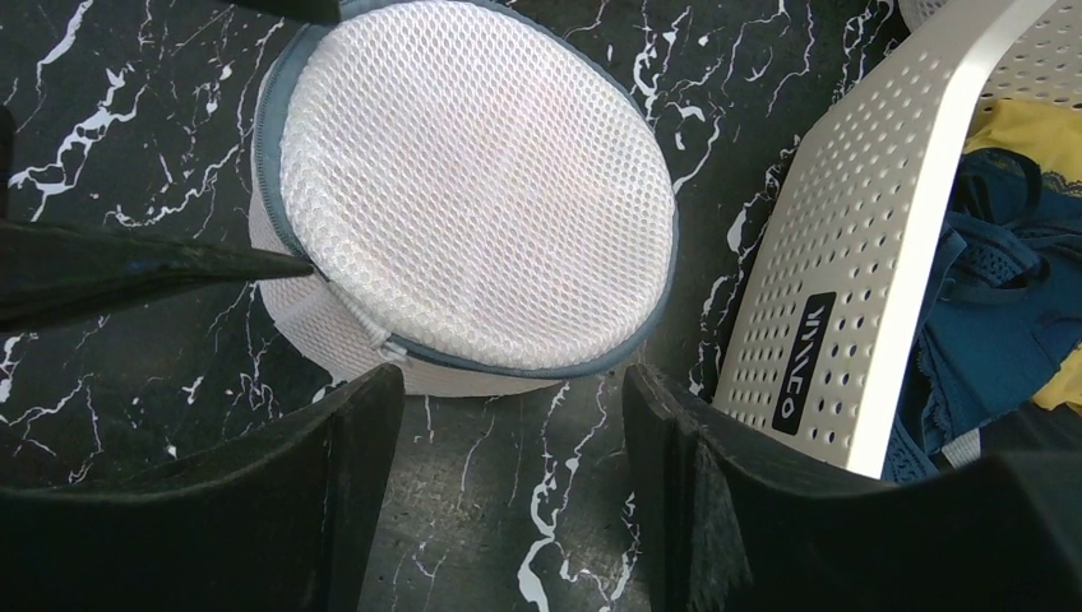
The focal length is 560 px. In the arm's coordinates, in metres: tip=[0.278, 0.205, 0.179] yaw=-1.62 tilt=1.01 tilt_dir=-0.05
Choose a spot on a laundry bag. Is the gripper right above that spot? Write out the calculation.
Laundry bag: pixel (463, 185)
Spot straight below the gripper: (513, 377)
Offset right in the picture ≈ -0.017 m
Offset up in the picture ≈ 0.063 m
Picture right, in the arm's axes = (cos(yaw), sin(yaw)) = (cos(-1.62), sin(-1.62)) = (-0.049, -0.999)
Picture up, in the arm's axes = (-sin(yaw), cos(yaw)) = (0.999, -0.049)
Move = offset right · picture right + offset up · picture up = -0.017 · (-0.049, -0.999) + 0.063 · (0.999, -0.049) = (0.064, 0.014) m
New position = tip + move = (0.278, 0.205) + (0.064, 0.014) = (0.342, 0.219) m
Distance to move = √(0.064² + 0.014²) = 0.066 m
Lined up (within 0.02 m)? 0.066 ≥ 0.02, so no
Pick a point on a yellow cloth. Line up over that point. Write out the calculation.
Yellow cloth: pixel (1031, 128)
Spot straight below the gripper: (513, 377)
Offset right in the picture ≈ 0.265 m
Offset up in the picture ≈ 0.128 m
Picture right, in the arm's axes = (cos(yaw), sin(yaw)) = (cos(-1.62), sin(-1.62)) = (-0.049, -0.999)
Picture up, in the arm's axes = (-sin(yaw), cos(yaw)) = (0.999, -0.049)
Move = offset right · picture right + offset up · picture up = 0.265 · (-0.049, -0.999) + 0.128 · (0.999, -0.049) = (0.115, -0.271) m
New position = tip + move = (0.278, 0.205) + (0.115, -0.271) = (0.393, -0.066) m
Distance to move = √(0.115² + (-0.271)²) = 0.294 m
Lined up before the move (within 0.02 m)? 0.294 ≥ 0.02, so no
